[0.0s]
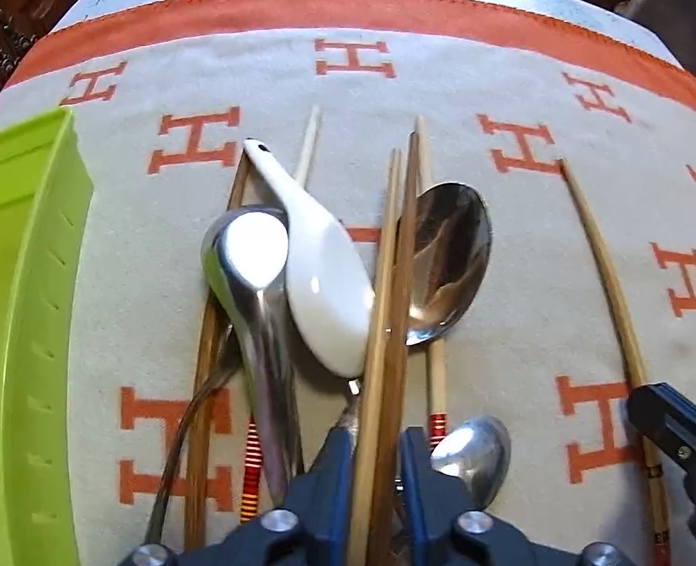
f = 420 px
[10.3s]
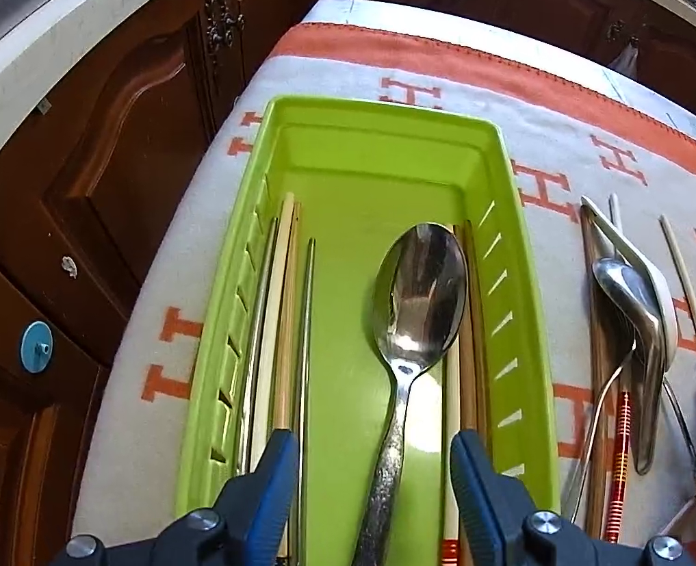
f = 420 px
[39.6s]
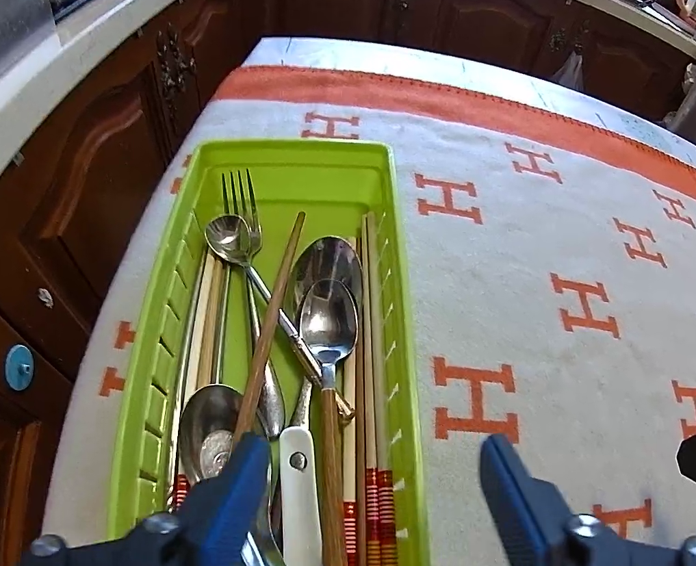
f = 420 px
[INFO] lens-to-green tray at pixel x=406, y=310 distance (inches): 7.0
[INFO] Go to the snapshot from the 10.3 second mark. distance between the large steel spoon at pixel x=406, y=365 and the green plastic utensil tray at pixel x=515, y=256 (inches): 2.5
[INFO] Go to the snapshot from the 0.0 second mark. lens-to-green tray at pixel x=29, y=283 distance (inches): 4.8
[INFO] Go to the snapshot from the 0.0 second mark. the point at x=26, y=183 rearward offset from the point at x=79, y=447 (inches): 1.6
